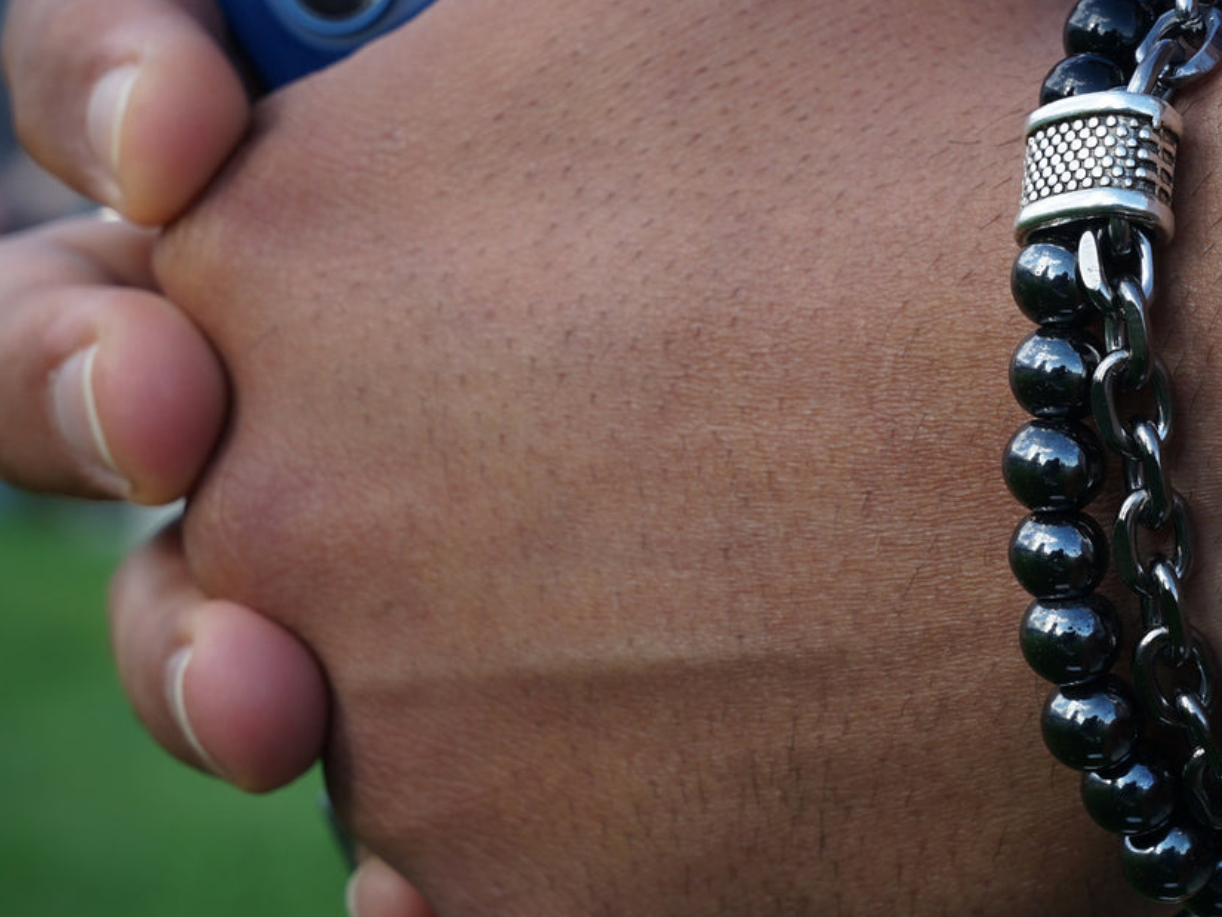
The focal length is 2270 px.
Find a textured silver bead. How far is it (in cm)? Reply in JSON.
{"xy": [1099, 162], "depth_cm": 18.0}
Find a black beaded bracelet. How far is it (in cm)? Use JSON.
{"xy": [1130, 418], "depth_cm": 18.0}
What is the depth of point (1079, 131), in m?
0.182
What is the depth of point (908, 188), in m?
0.196
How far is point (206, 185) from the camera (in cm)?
24.3
